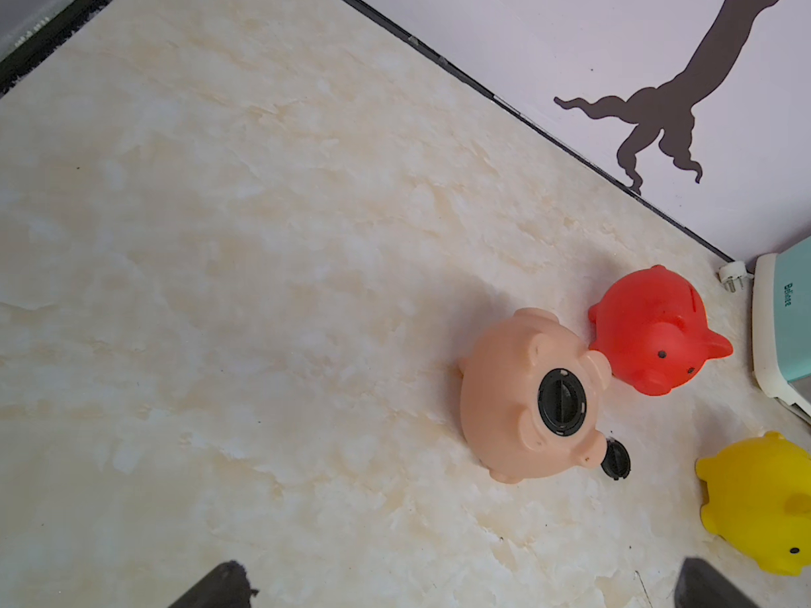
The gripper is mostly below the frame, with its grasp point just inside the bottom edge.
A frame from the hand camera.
### How far ahead along the tool axis is the red pig from the TCP, in centimeters? Roughly is fine. Return JSON.
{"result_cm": 30}

### The red pig, left of the hand or right of it? Return JSON.
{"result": "right"}

